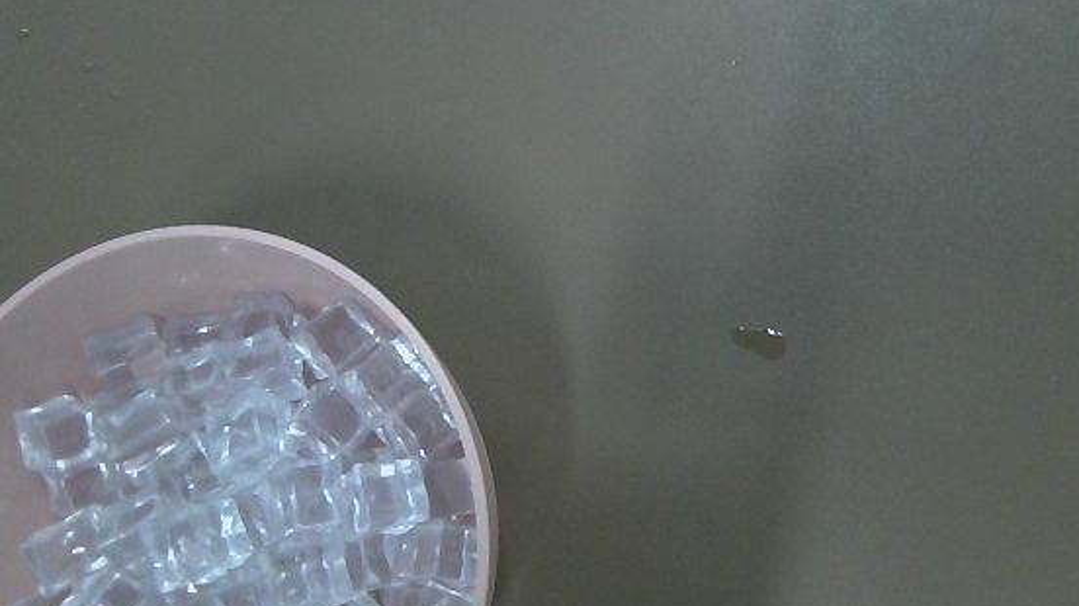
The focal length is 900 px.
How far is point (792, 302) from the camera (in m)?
0.35
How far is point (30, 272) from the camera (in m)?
0.40
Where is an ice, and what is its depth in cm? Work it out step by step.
Pixel: (53, 431)
Edge pixels: (18, 441), (91, 427)
Apparent size = sqrt((91 - 18)^2 + (441 - 427)^2) = 74 px
Real size: about 2.5 cm
Depth = focal length * real size / apparent size = 900 * 2.5 / 74 = 30.4 cm
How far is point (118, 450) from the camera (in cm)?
32.2
